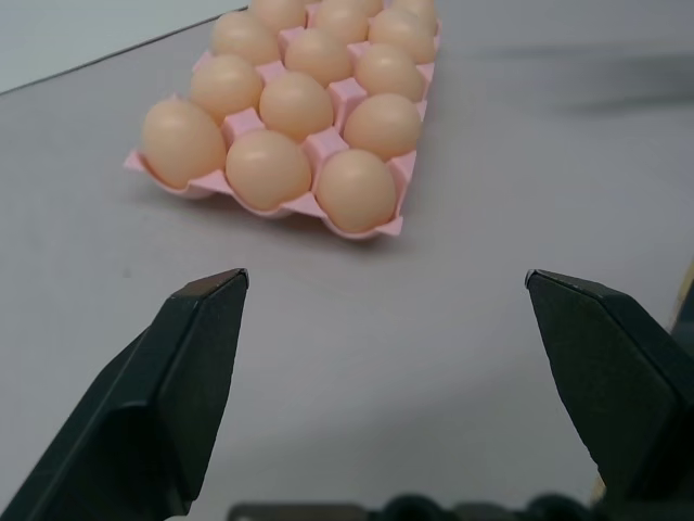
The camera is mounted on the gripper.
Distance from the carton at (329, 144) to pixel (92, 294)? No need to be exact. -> 0.13m
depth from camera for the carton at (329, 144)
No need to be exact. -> 0.22m
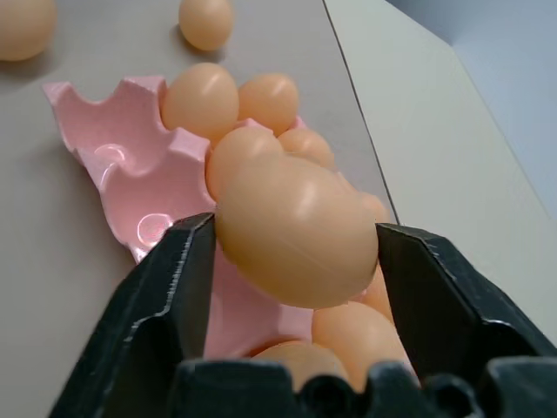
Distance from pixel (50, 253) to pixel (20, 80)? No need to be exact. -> 0.09m
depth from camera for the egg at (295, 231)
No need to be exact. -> 0.09m
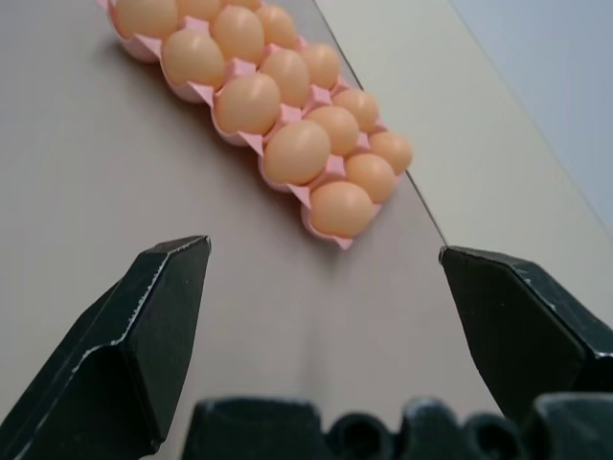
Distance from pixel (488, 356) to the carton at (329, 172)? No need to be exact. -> 0.19m
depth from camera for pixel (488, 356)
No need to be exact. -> 0.08m
